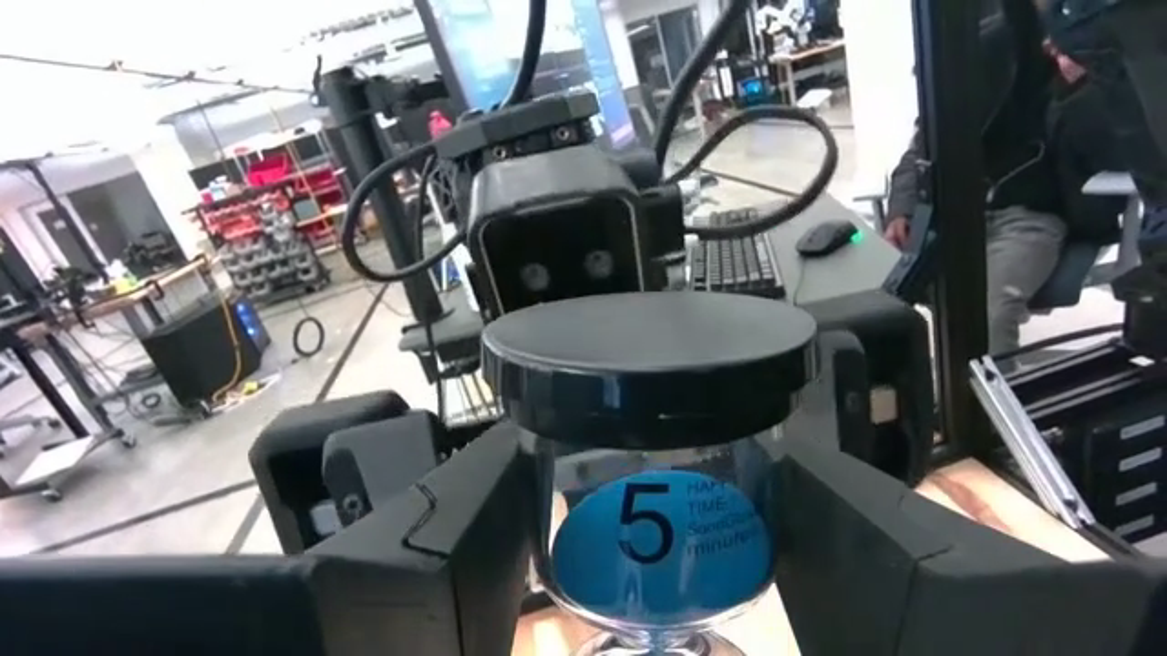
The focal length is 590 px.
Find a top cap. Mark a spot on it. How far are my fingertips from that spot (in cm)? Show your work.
Where the fingertips would meet: pixel (643, 436), depth ≈ 11.0 cm
Top cap: pixel (650, 347), depth ≈ 8.1 cm
Forward = object depth - fingertip depth = 8.1 - 11.0 = -2.9 cm
Right of the fingertips ≈ -0.2 cm
Down from the fingertips ≈ -1.7 cm
Distance = √(forward² + right² + down²) = √((-2.9)² + (-0.2)² + (-1.7)²) = 3.4 cm
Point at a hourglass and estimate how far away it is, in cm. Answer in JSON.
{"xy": [650, 429], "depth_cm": 7.5}
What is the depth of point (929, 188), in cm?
46.1
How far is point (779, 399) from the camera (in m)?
0.079
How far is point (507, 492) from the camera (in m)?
0.079
